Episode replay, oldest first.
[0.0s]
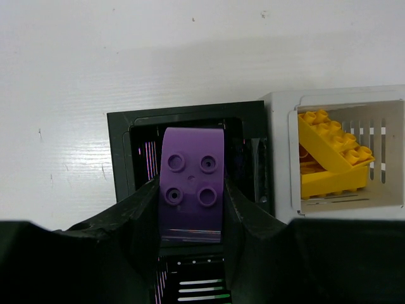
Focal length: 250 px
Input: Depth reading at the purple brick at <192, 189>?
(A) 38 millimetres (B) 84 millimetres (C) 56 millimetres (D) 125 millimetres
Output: (D) 125 millimetres
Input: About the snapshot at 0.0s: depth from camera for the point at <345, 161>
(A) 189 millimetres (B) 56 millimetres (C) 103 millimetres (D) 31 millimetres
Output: (A) 189 millimetres
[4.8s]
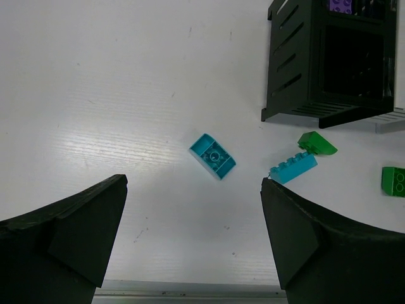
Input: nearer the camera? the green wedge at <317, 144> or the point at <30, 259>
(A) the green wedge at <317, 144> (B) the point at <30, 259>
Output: (B) the point at <30, 259>
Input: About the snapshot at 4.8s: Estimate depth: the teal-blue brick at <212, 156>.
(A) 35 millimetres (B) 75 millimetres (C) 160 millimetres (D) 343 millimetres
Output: (D) 343 millimetres
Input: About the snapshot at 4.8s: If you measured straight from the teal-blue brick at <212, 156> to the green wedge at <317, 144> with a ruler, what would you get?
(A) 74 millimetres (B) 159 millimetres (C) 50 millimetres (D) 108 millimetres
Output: (B) 159 millimetres
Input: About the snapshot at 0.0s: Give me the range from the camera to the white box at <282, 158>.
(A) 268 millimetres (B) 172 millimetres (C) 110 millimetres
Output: (B) 172 millimetres
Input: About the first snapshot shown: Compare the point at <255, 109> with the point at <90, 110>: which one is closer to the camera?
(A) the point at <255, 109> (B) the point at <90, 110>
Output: (A) the point at <255, 109>
